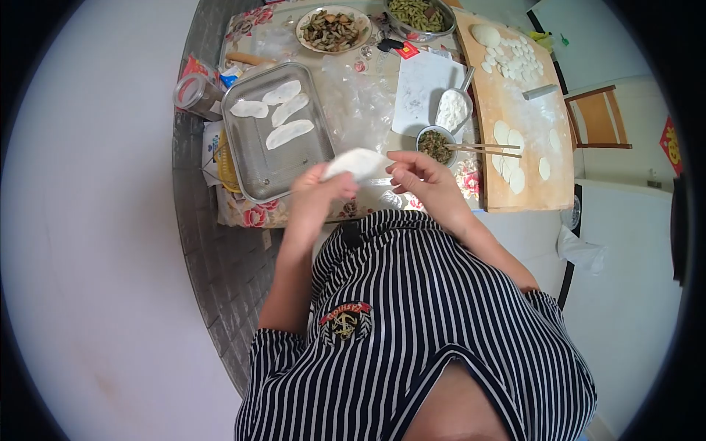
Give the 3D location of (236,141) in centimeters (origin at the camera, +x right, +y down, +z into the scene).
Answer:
(-24.0, -19.5, 43.9)

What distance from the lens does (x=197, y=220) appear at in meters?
0.481

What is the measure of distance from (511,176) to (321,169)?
582 millimetres

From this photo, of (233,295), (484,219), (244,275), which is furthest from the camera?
(484,219)

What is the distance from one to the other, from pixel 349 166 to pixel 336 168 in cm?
2.0

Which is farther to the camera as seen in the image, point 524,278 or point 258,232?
point 258,232

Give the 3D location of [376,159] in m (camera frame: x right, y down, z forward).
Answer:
(0.049, -0.103, 0.327)

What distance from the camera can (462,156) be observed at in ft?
1.844

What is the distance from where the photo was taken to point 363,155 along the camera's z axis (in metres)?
0.322

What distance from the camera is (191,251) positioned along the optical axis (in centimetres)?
45.0

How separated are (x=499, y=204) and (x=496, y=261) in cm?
38.5

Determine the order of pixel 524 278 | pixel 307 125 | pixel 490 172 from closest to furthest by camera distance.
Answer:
1. pixel 524 278
2. pixel 307 125
3. pixel 490 172

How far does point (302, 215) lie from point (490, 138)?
1.904 feet

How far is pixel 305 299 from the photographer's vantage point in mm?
341

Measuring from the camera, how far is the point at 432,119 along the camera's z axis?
533mm

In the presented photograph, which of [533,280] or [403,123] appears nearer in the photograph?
[533,280]

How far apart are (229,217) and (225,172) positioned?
13.5cm

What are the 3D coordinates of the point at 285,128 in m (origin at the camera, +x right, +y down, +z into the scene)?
(-0.132, -0.223, 0.461)

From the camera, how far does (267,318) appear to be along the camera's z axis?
32.1 cm

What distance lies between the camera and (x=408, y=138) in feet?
1.820

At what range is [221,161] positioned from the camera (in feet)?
1.589

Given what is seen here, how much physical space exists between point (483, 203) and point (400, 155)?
431mm
